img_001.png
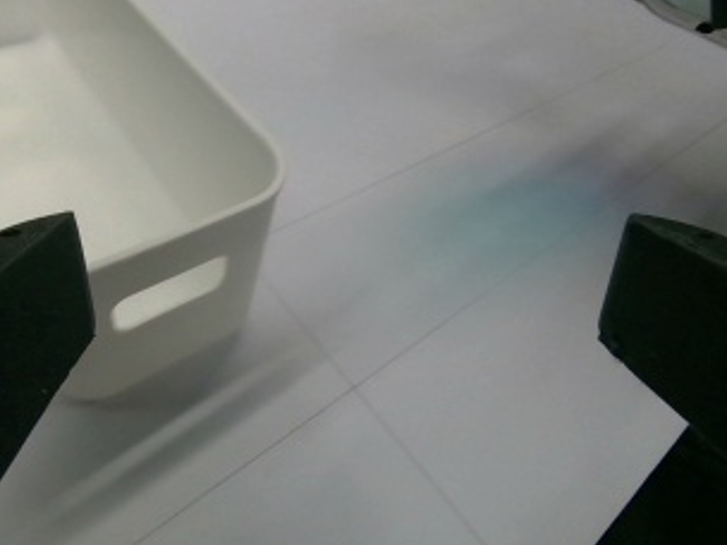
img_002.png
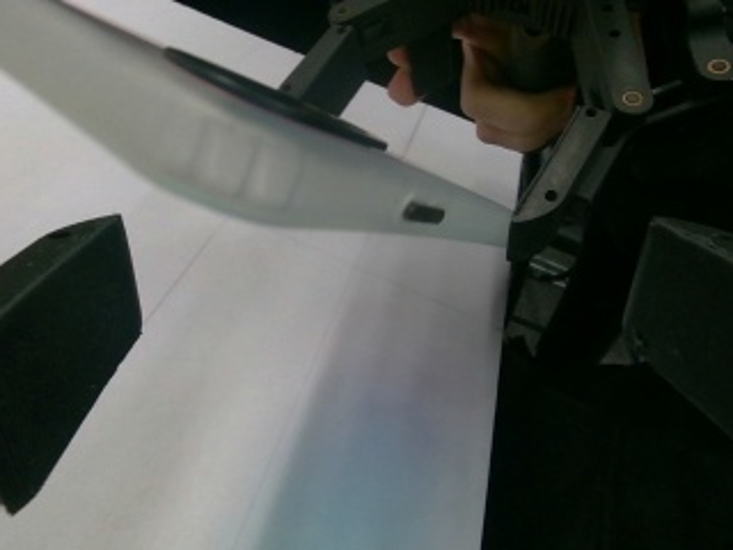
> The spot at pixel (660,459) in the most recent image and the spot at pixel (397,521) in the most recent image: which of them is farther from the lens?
the spot at pixel (660,459) in the most recent image
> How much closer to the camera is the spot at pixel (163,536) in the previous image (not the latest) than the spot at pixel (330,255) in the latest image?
16.0 cm
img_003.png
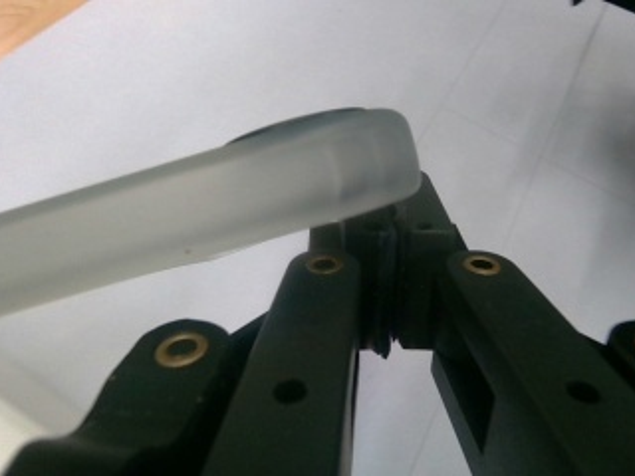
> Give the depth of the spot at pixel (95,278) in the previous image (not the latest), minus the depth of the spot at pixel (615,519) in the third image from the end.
-15.4 cm
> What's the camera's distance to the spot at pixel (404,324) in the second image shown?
31.9 cm
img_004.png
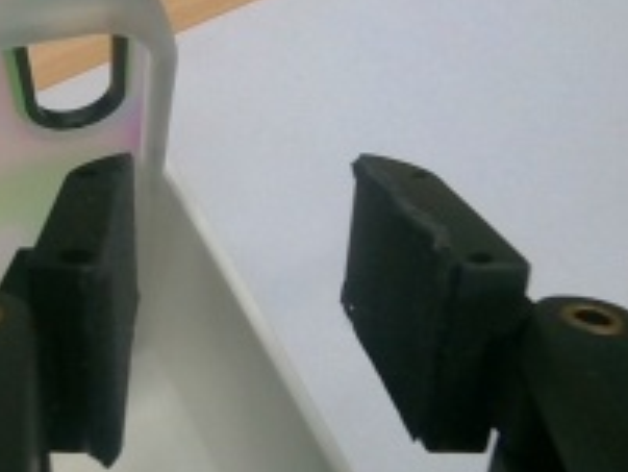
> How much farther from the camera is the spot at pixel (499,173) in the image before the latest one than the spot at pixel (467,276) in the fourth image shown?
24.0 cm
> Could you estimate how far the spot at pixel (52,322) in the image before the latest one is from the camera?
25.3 cm
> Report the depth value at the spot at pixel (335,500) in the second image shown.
23.5 cm
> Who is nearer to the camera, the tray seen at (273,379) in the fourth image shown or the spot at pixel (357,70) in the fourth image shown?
the tray seen at (273,379) in the fourth image shown
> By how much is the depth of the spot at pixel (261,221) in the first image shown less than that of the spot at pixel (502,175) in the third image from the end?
29.8 cm
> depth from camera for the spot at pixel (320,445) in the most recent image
12.1 cm
